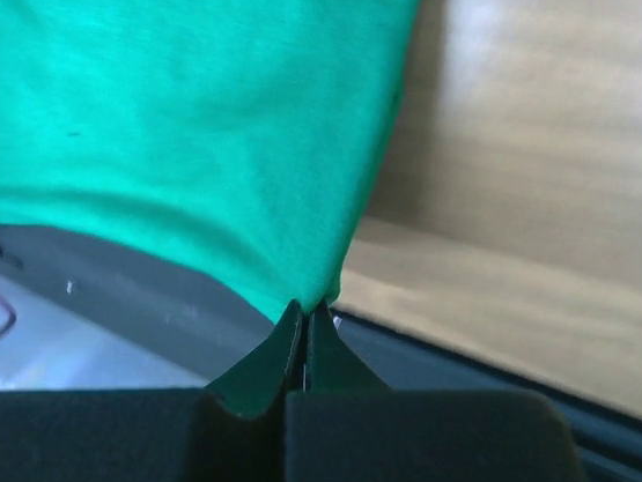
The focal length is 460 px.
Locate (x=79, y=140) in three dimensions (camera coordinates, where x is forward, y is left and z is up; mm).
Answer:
(193, 103, 43)

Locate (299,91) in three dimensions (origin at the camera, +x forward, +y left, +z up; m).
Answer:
(0.143, 0.007, 0.047)

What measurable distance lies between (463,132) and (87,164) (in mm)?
156

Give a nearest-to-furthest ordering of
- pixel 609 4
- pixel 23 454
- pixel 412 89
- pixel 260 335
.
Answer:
pixel 23 454 < pixel 609 4 < pixel 412 89 < pixel 260 335

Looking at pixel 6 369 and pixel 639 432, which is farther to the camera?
pixel 6 369

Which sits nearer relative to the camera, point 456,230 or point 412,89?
point 412,89

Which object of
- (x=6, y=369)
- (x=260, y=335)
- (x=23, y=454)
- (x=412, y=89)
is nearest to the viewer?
(x=23, y=454)

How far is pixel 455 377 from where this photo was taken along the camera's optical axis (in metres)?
0.20

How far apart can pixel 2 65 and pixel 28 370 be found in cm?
44.5

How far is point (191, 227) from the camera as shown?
0.18 m

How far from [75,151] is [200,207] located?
6.9 cm

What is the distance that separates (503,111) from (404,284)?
83 mm

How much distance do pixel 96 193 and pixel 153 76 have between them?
0.07 meters

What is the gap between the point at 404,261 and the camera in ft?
0.59

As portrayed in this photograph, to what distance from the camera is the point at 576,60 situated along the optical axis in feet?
0.37

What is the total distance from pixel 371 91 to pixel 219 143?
61mm

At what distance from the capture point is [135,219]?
0.632 ft

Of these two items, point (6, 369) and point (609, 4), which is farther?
point (6, 369)

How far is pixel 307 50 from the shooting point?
136 mm

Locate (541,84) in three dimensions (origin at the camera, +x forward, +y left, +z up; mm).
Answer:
(121, -59, 42)

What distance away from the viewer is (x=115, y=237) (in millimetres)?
203

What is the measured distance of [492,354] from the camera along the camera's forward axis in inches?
7.43

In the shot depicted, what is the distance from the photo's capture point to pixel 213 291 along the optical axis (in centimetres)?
26.4
